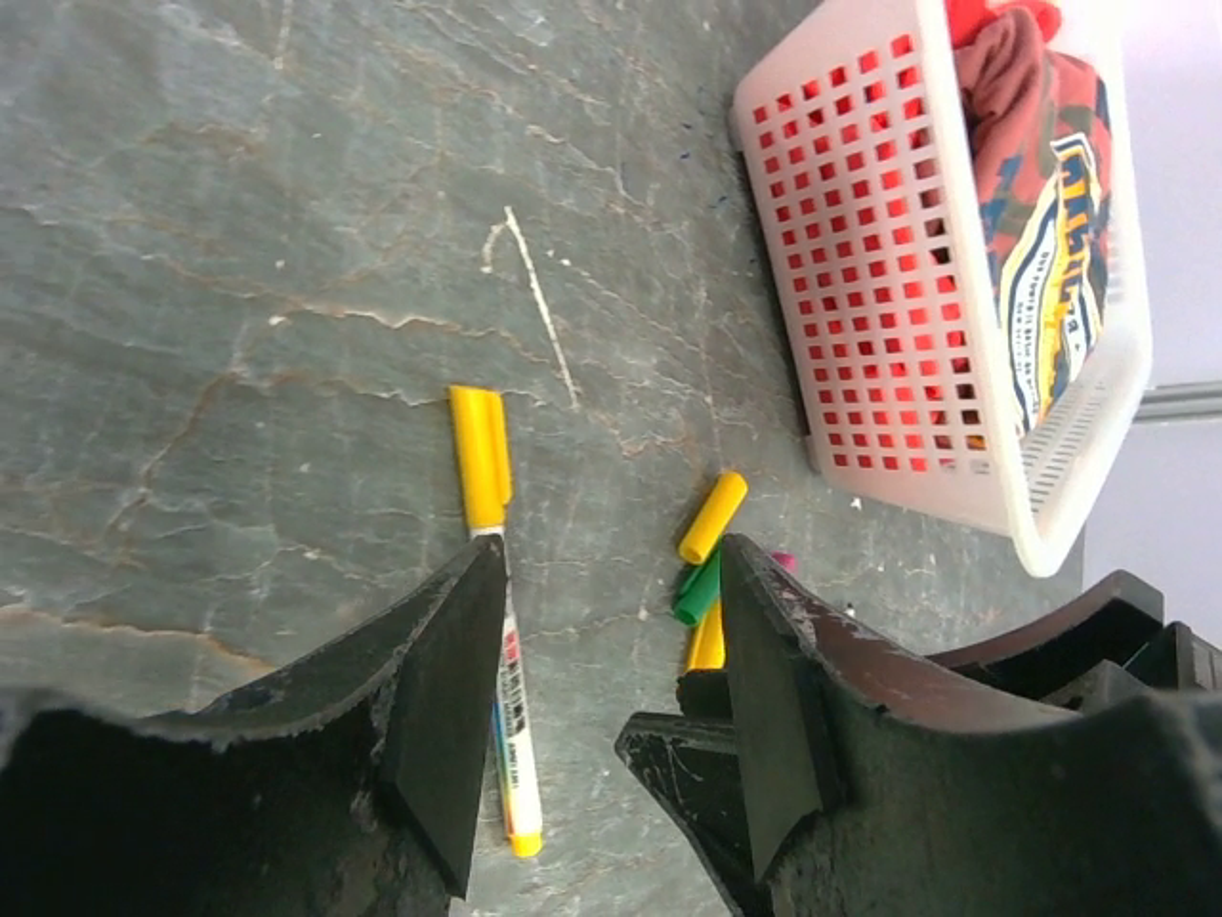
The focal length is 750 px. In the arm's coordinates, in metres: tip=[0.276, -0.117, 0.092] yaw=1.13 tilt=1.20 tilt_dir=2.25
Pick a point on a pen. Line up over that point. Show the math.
Pen: pixel (482, 438)
Going straight down, the gripper lands at: (394, 552)
Error right in the image ≈ 0.020 m
Error up in the image ≈ 0.033 m
Image right, in the arm's axes = (cos(yaw), sin(yaw)) = (cos(1.13), sin(1.13)) = (0.427, 0.904)
Image up, in the arm's axes = (-sin(yaw), cos(yaw)) = (-0.904, 0.427)
Move = error right * image right + error up * image up = 0.020 * (0.427, 0.904) + 0.033 * (-0.904, 0.427) = (-0.021, 0.032) m
Target = tip + move = (0.276, -0.117) + (-0.021, 0.032) = (0.255, -0.085) m
Distance to move = sqrt((-0.021)^2 + 0.032^2) = 0.038 m
Lined up to begin with (within 0.02 m)? 0.038 >= 0.02, so no
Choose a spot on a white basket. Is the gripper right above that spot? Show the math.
White basket: pixel (892, 325)
Going straight down, the gripper lands at: (394, 552)
Error right in the image ≈ 0.175 m
Error up in the image ≈ 0.087 m
Image right, in the arm's axes = (cos(yaw), sin(yaw)) = (cos(1.13), sin(1.13)) = (0.427, 0.904)
Image up, in the arm's axes = (-sin(yaw), cos(yaw)) = (-0.904, 0.427)
Move = error right * image right + error up * image up = 0.175 * (0.427, 0.904) + 0.087 * (-0.904, 0.427) = (-0.004, 0.195) m
Target = tip + move = (0.276, -0.117) + (-0.004, 0.195) = (0.272, 0.078) m
Distance to move = sqrt((-0.004)^2 + 0.195^2) = 0.195 m
Lined up (within 0.02 m)? 0.195 >= 0.02, so no
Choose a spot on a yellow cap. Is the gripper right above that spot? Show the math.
Yellow cap: pixel (728, 495)
Going straight down, the gripper lands at: (394, 552)
Error right in the image ≈ 0.141 m
Error up in the image ≈ 0.021 m
Image right, in the arm's axes = (cos(yaw), sin(yaw)) = (cos(1.13), sin(1.13)) = (0.427, 0.904)
Image up, in the arm's axes = (-sin(yaw), cos(yaw)) = (-0.904, 0.427)
Move = error right * image right + error up * image up = 0.141 * (0.427, 0.904) + 0.021 * (-0.904, 0.427) = (0.041, 0.136) m
Target = tip + move = (0.276, -0.117) + (0.041, 0.136) = (0.317, 0.019) m
Distance to move = sqrt(0.041^2 + 0.136^2) = 0.142 m
Lined up (within 0.02 m)? 0.142 >= 0.02, so no
